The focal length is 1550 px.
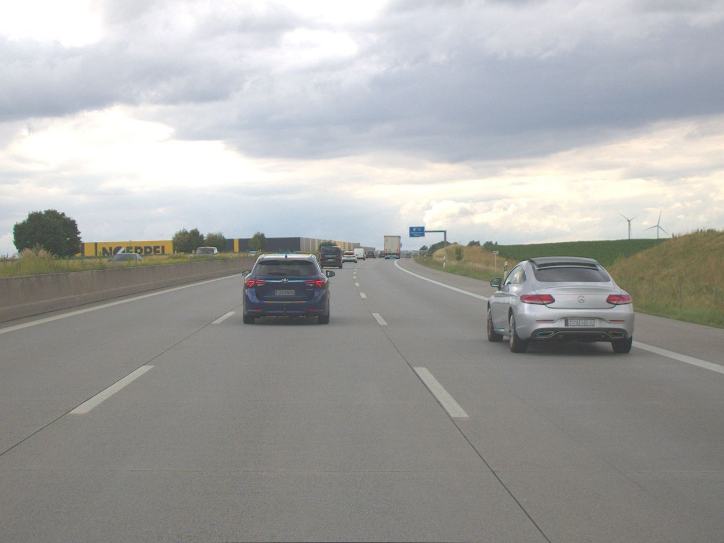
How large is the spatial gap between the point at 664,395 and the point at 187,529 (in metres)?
9.16

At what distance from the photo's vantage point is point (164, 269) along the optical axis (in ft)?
195

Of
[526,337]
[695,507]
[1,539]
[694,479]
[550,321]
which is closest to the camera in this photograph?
[1,539]

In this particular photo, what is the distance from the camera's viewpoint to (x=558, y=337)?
2104 cm

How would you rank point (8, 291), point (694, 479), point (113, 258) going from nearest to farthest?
point (694, 479)
point (8, 291)
point (113, 258)

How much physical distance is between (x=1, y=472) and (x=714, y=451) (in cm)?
538

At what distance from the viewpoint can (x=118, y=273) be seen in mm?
47522

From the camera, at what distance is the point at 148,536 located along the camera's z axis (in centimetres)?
842

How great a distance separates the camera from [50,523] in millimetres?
8590

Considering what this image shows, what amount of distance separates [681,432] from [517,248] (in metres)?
61.7

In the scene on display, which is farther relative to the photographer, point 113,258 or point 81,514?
point 113,258

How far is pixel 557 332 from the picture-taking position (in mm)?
21047

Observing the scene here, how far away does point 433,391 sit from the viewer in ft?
55.3

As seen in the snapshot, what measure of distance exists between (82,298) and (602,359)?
2135 centimetres

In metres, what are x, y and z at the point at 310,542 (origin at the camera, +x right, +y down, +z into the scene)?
(-0.27, 1.41, 8.12)

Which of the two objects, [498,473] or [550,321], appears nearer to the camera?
[498,473]

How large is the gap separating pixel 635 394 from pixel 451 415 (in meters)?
3.16

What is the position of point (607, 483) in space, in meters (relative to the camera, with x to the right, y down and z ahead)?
(1.63, 1.39, 10.28)

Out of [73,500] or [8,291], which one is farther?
[8,291]

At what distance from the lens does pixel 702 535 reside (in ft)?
27.8

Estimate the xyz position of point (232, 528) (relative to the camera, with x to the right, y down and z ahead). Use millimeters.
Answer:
(-715, 1407, 8534)

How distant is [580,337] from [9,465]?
11356mm

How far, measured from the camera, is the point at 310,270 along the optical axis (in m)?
29.5
